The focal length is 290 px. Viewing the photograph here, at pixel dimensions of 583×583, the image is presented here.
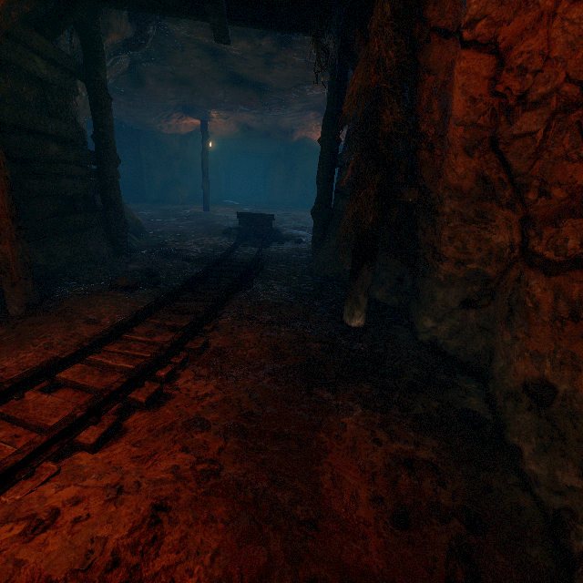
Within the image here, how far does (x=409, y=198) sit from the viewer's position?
119 inches

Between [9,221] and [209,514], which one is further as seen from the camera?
[9,221]

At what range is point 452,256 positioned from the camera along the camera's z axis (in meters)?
3.00

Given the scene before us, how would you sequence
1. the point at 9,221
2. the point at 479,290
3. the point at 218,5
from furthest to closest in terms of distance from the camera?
1. the point at 218,5
2. the point at 9,221
3. the point at 479,290

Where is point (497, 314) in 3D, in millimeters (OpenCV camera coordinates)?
(1811, 204, 2559)

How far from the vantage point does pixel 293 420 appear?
2.37 metres

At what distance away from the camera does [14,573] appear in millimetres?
1191

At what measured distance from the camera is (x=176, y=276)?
5.48 metres

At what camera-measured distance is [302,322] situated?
12.4ft

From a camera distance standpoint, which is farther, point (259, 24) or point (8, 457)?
point (259, 24)

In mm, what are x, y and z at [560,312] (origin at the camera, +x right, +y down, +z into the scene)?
(1757, 140, 1902)

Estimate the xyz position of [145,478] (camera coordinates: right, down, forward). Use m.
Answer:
(-0.83, 1.06, 1.65)

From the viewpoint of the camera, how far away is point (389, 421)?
2.36 m

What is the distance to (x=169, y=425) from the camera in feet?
7.11

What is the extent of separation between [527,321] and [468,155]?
1432 mm

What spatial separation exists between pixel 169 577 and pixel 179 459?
2.10ft

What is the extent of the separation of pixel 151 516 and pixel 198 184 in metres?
26.0

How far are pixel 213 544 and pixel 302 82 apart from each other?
11.3 m

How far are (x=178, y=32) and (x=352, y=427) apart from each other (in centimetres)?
916

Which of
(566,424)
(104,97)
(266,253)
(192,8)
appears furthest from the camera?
(266,253)

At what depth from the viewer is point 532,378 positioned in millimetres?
2061

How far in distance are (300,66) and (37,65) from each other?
266 inches

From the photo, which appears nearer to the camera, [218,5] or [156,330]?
[156,330]
